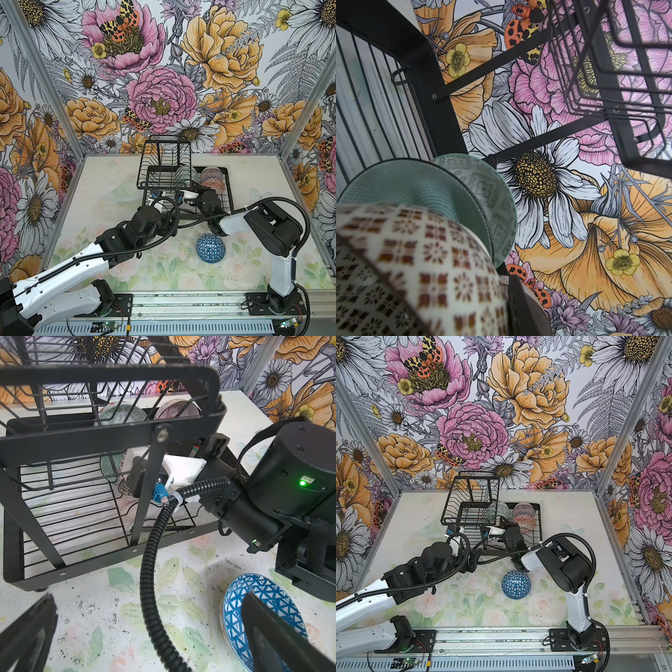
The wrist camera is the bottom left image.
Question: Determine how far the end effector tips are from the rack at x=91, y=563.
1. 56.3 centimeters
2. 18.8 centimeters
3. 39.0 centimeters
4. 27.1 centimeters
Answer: 2. 18.8 centimeters

